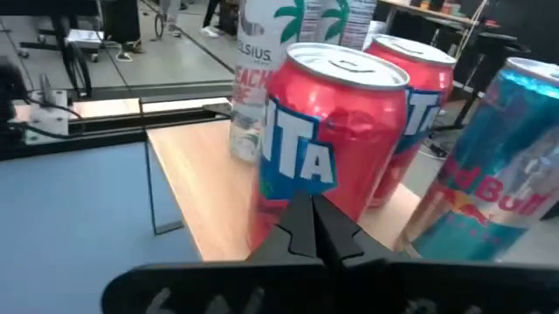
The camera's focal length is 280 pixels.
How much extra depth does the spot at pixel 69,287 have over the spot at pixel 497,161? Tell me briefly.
Roughly 5.8 inches farther from the camera.

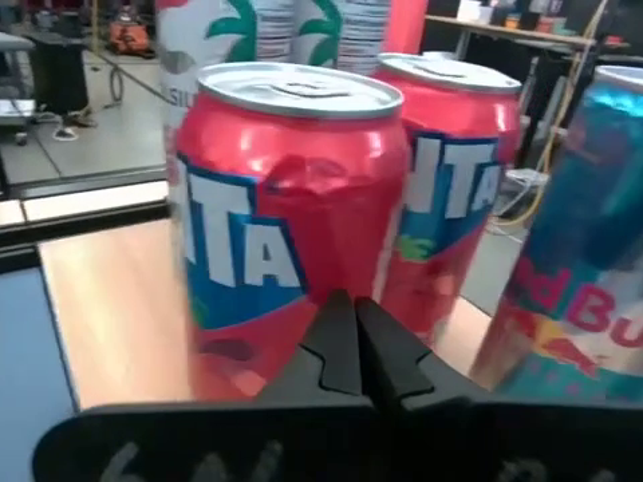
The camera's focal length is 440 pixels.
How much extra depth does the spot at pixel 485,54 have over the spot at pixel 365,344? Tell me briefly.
Roughly 144.5 inches farther from the camera.

